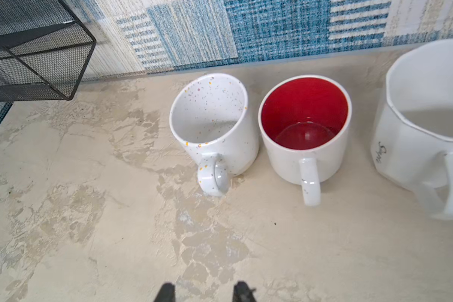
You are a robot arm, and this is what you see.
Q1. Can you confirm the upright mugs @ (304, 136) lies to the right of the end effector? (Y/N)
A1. Y

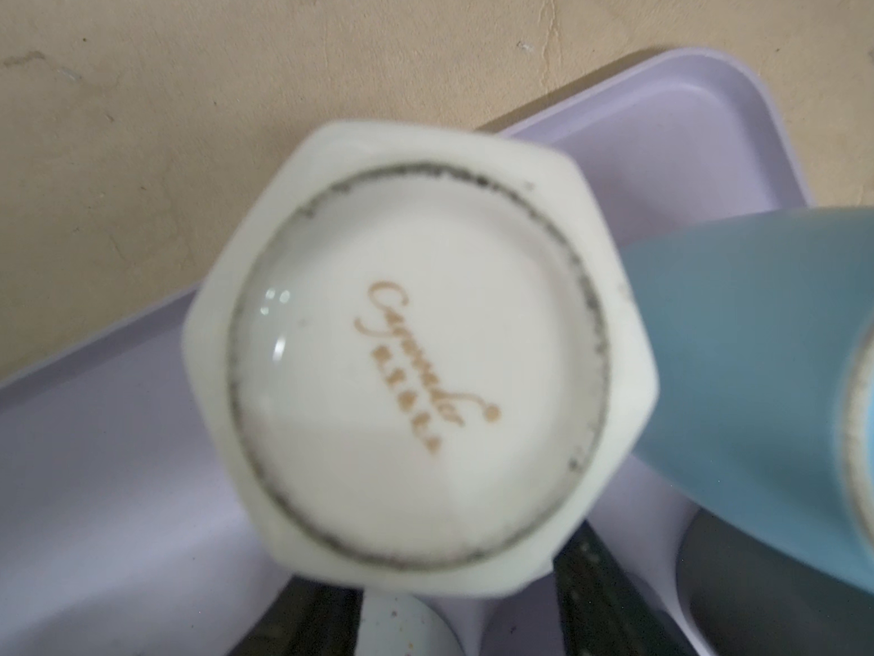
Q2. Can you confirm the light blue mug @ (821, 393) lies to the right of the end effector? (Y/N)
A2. Y

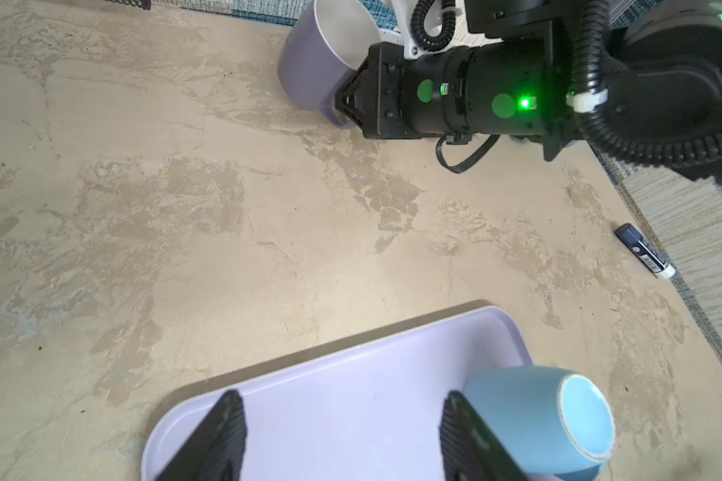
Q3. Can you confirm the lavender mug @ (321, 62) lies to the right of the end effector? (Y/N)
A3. N

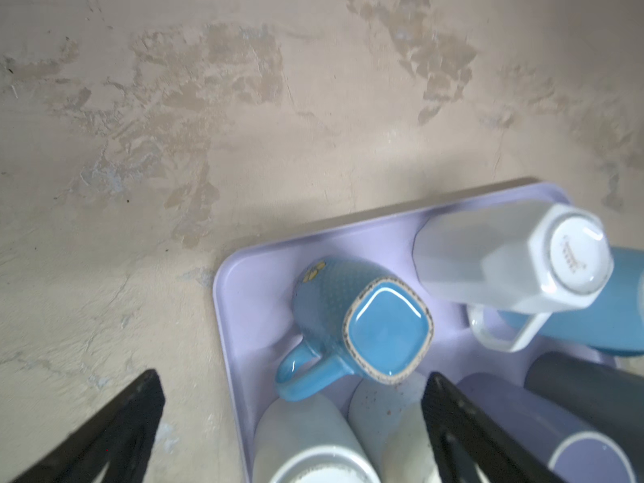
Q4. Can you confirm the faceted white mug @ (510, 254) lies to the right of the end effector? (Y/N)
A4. Y

